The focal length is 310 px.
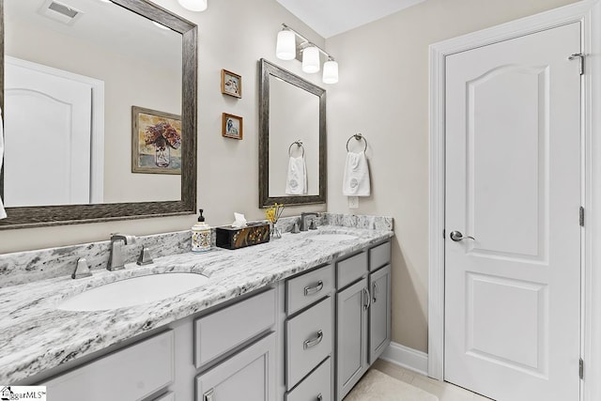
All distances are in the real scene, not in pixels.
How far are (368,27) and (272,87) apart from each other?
905 millimetres

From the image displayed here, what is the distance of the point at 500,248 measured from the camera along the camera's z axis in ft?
5.74

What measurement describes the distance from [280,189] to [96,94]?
1157 mm

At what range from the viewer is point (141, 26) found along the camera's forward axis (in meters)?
1.34

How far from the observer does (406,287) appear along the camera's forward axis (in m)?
2.11

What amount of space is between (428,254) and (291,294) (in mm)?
1156

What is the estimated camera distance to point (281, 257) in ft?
4.53

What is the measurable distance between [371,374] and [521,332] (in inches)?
36.1

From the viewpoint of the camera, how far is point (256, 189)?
1.90 meters

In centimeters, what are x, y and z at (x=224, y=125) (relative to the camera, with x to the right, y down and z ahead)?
(-41, -41, 166)

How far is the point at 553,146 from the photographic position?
159 centimetres

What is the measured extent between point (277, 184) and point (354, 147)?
71 cm

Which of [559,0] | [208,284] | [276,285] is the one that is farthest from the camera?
[559,0]

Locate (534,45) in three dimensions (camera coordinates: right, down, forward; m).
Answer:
(1.25, -0.83, 1.63)

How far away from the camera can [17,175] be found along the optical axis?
1.03 meters

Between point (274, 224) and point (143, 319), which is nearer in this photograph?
point (143, 319)

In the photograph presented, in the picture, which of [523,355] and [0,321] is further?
[523,355]

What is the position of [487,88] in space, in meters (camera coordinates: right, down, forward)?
(1.08, -0.65, 1.77)

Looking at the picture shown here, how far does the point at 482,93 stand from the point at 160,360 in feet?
6.64

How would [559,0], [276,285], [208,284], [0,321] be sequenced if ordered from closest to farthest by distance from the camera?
[0,321] → [208,284] → [276,285] → [559,0]

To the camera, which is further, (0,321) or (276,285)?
(276,285)

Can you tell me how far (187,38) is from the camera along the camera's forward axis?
4.88 ft

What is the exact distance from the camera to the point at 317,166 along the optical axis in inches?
94.9
